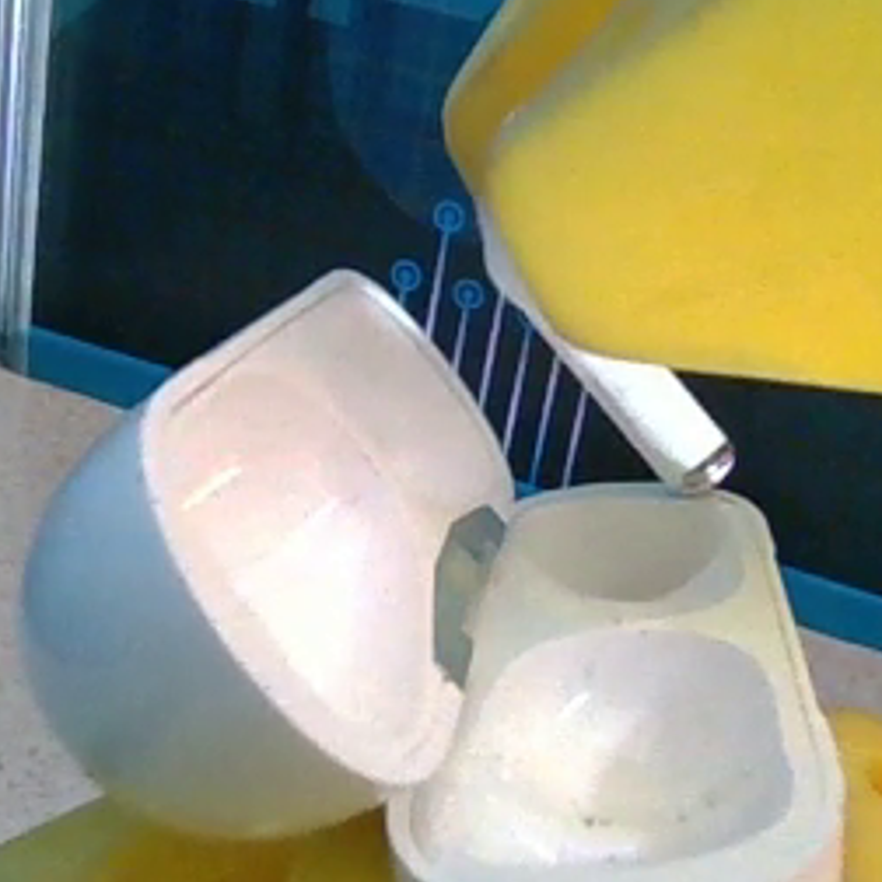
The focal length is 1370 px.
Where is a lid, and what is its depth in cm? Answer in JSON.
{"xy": [306, 463], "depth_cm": 7.3}
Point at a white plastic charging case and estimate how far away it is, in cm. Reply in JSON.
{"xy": [617, 813], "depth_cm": 6.1}
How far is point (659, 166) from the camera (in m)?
0.08
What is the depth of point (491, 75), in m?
0.11
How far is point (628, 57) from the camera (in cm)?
7.5
